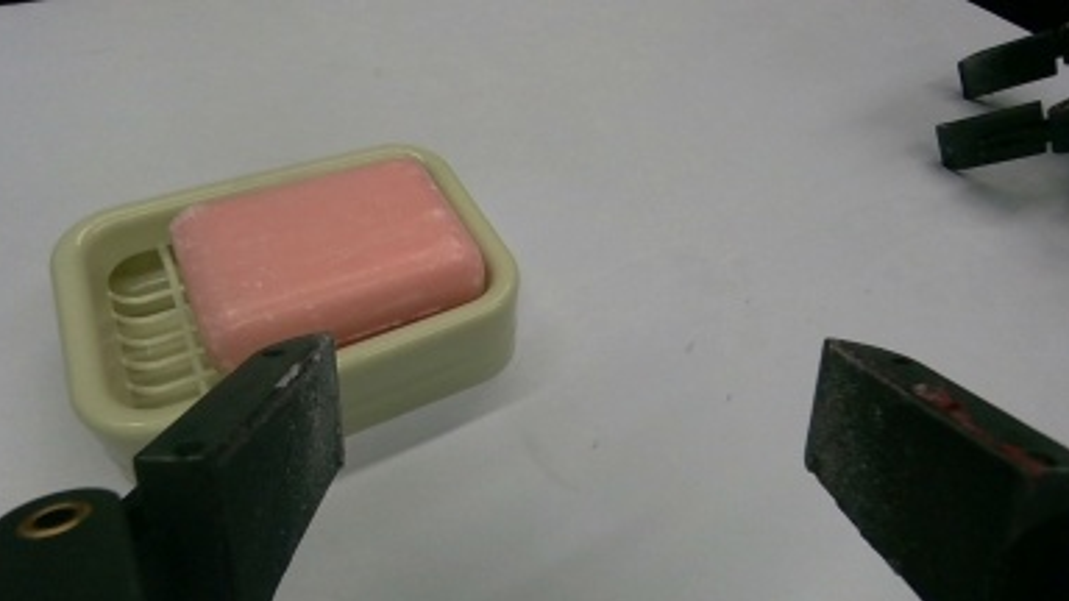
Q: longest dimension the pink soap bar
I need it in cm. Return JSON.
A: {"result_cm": 7.6}
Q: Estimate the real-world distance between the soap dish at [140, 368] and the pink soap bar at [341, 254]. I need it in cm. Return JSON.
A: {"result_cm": 6.4}
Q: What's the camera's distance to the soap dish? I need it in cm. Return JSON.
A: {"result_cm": 16.5}
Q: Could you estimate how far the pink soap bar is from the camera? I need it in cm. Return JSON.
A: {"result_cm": 16.4}
